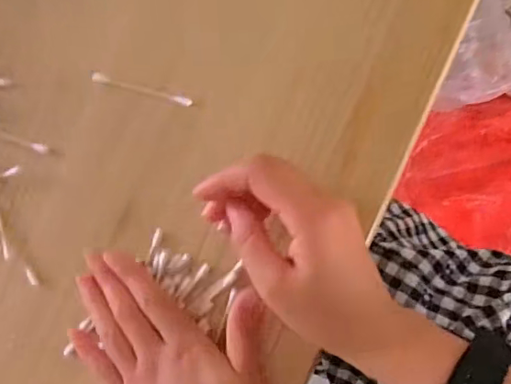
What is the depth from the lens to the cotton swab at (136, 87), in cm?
35.3
